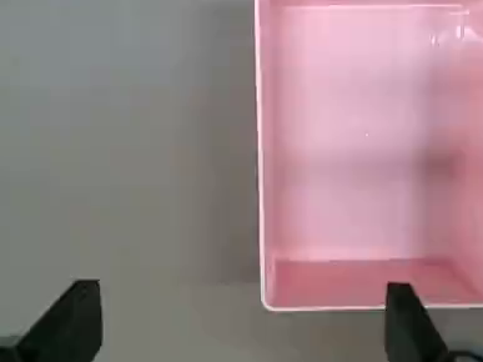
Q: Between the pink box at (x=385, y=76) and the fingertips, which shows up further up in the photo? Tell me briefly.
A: The pink box at (x=385, y=76) is further up in the photo.
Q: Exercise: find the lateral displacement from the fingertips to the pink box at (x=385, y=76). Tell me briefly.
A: Around 130mm right.
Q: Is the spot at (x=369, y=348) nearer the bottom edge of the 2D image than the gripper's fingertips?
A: Yes.
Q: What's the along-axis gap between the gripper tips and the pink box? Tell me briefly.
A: 409mm in the pointing direction.
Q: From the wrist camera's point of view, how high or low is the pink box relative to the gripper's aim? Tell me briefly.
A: Looks like 64mm up.
